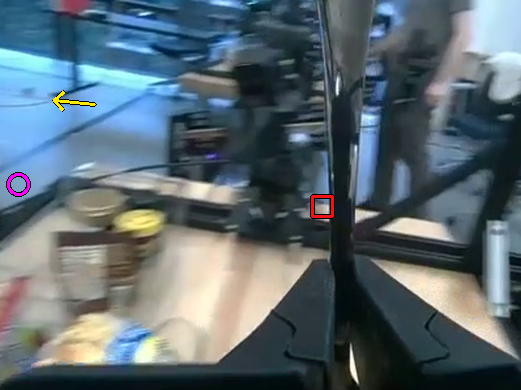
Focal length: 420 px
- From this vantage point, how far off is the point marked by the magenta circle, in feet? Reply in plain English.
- Maybe 9.2ft.
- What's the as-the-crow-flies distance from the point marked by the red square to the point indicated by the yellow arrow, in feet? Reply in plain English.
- About 14.4ft, straight-line.
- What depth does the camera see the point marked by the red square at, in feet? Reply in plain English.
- Close to 2.7ft.
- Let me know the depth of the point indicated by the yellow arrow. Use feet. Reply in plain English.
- Estimated at 14.8ft.
